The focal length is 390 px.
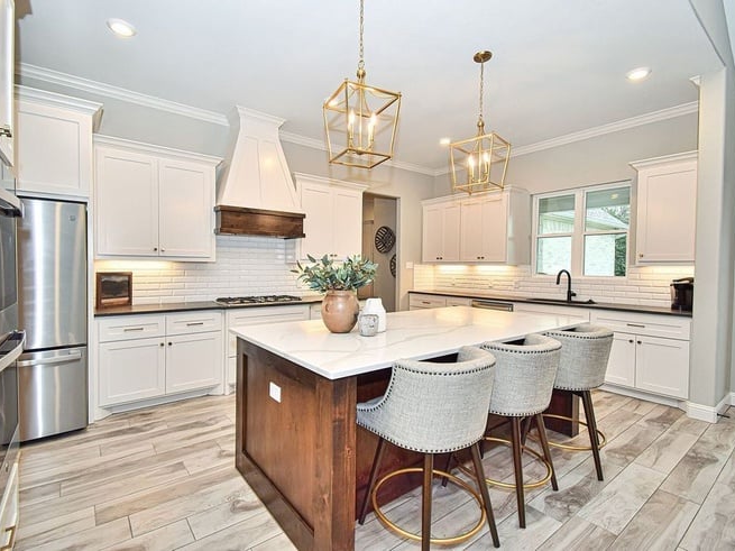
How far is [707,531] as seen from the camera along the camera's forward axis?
78.4 inches

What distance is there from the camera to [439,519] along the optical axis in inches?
80.4

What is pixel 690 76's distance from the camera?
11.3 ft

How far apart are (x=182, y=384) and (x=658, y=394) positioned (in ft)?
14.6

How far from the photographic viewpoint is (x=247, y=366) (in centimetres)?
233

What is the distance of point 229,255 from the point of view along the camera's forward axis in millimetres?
4371

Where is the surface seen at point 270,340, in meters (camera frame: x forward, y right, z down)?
(2.03, -0.51, 0.34)

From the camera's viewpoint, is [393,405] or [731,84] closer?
[393,405]

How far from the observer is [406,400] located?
1617 millimetres

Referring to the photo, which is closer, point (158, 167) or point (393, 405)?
point (393, 405)

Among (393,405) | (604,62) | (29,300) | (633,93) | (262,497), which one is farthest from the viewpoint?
(633,93)

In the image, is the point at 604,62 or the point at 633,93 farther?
the point at 633,93

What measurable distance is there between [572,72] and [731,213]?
6.31 feet

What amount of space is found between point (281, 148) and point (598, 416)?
161 inches

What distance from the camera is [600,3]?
2.45 meters

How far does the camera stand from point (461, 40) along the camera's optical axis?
2.81m

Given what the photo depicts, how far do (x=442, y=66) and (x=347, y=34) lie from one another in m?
0.88

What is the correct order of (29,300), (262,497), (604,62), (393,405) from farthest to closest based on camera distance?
(604,62)
(29,300)
(262,497)
(393,405)

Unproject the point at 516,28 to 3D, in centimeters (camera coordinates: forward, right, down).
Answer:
(268, 101, -167)

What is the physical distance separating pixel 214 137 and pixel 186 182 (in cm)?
76

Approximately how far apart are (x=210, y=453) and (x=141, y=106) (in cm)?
328

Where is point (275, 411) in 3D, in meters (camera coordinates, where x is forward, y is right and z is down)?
(2.03, -0.48, 0.71)

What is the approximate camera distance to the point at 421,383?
5.16 ft
